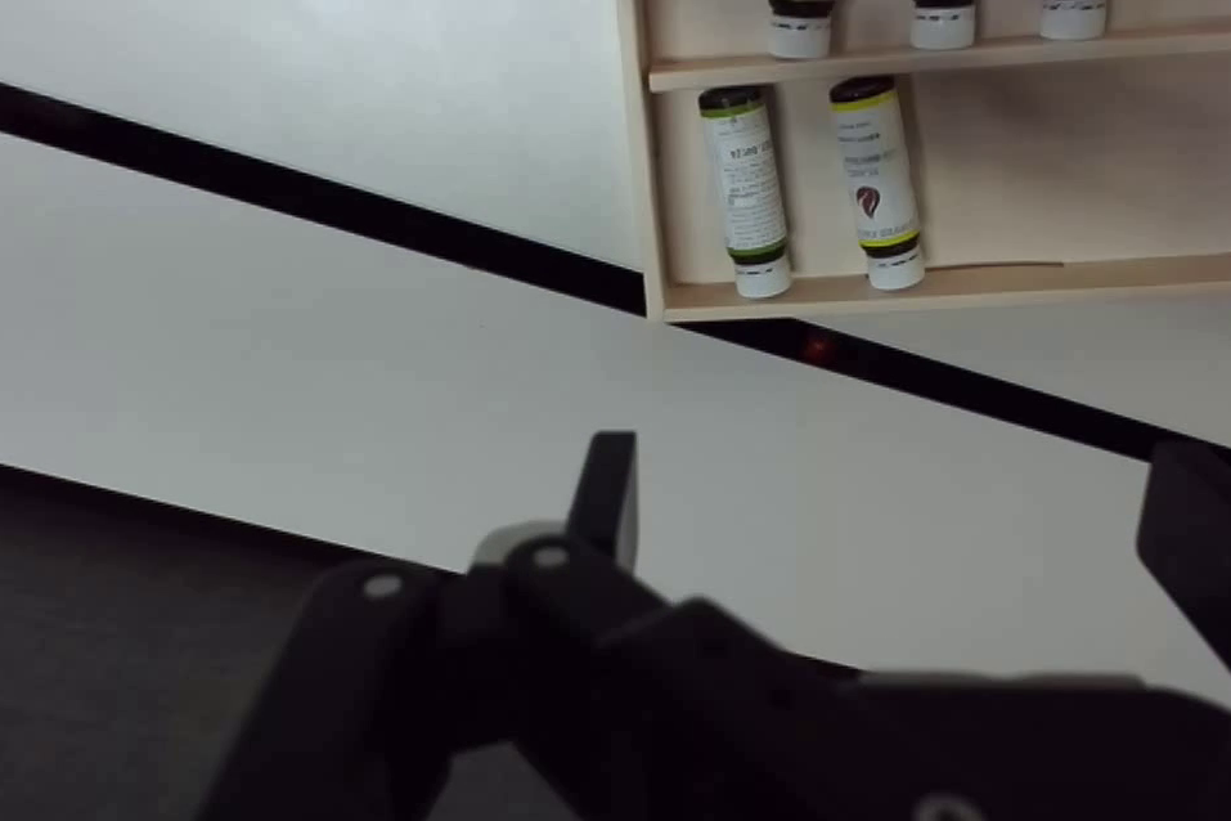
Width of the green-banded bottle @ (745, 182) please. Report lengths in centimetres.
Maybe 2.3 cm.
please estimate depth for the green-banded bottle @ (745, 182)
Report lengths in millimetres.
I'd say 343 mm.
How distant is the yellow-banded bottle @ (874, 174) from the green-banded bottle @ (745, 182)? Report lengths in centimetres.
Roughly 4.7 cm.
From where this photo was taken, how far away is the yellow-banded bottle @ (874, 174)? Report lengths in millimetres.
The yellow-banded bottle @ (874, 174) sits about 344 mm away.
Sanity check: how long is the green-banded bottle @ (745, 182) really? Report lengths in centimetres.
About 8.0 cm.
